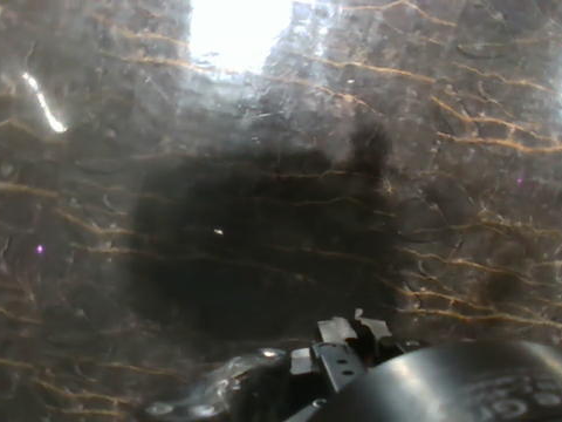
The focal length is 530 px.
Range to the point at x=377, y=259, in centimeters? 43.6 cm.
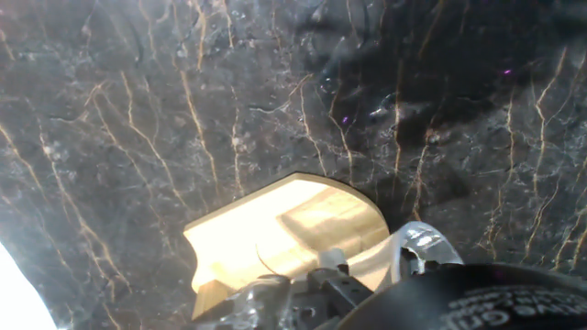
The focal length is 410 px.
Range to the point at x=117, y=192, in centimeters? 35.0 cm.
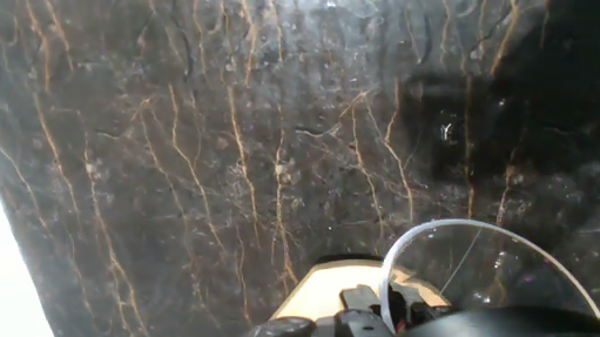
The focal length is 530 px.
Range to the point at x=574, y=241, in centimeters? 34.2 cm.
